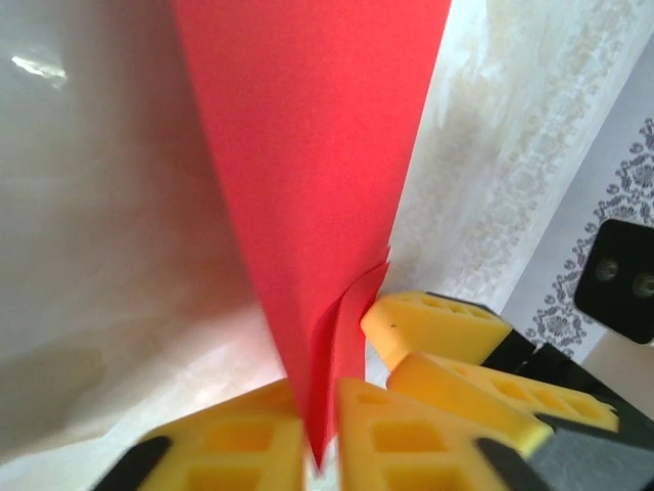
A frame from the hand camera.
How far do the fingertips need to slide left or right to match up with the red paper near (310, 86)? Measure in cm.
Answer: 0.3 centimetres to the left
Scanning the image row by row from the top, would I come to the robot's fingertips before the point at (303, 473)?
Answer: yes
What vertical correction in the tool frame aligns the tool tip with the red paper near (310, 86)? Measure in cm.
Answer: 6.6 centimetres up
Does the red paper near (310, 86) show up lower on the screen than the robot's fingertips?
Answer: no
